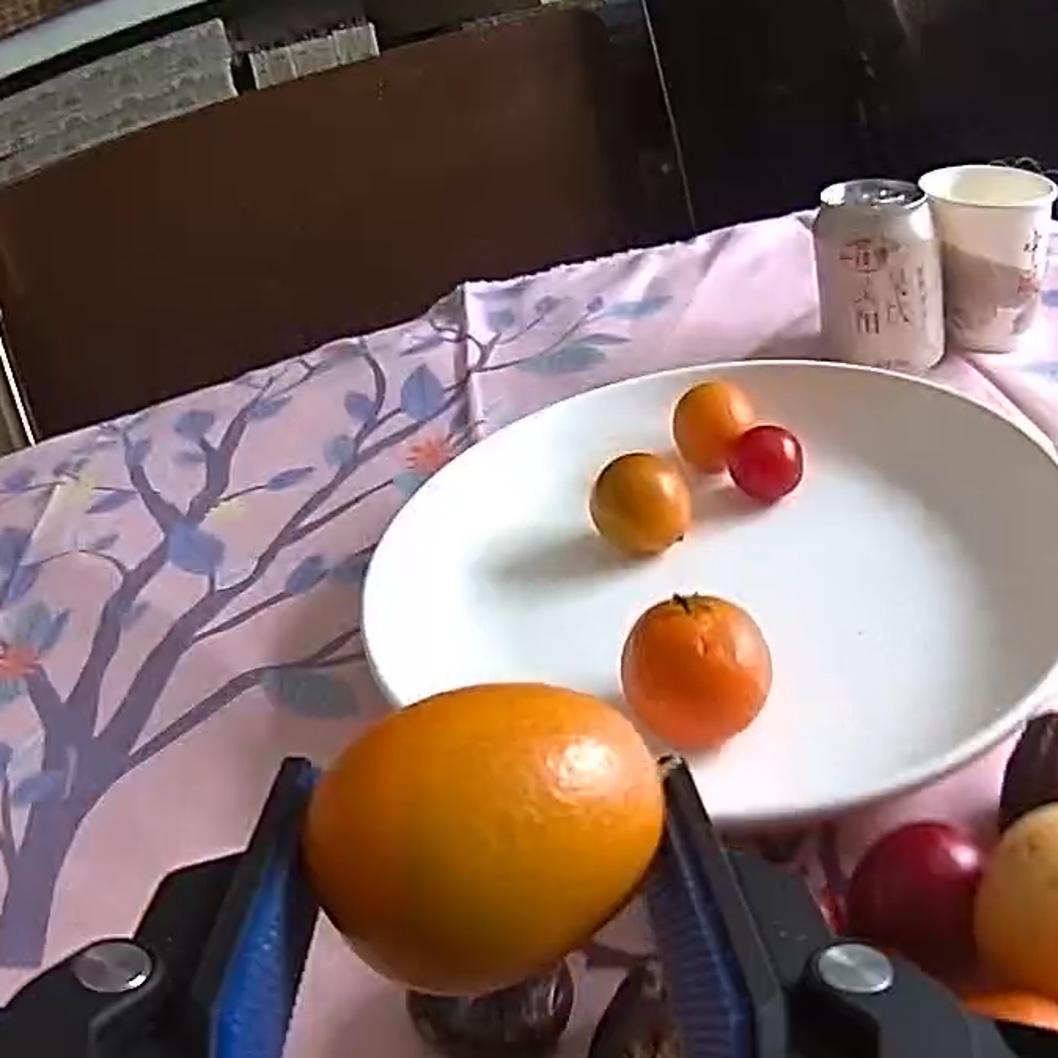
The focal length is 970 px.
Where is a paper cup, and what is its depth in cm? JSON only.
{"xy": [991, 250], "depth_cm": 40.8}
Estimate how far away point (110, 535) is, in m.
0.488
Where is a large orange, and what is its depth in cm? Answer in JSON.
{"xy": [484, 833], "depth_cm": 9.3}
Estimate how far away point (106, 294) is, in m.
1.101
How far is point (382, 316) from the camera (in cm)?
116.8
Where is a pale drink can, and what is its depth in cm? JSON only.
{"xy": [881, 277], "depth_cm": 41.5}
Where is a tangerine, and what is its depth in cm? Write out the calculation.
Pixel: (694, 668)
Edges: (659, 602), (732, 737)
Span in pixels = sqrt((732 - 659)^2 + (737 - 602)^2) = 153 px
True span: about 4.5 cm
Distance from the camera = focal length * true span / span in pixels = 970 * 4.5 / 153 = 28.5 cm
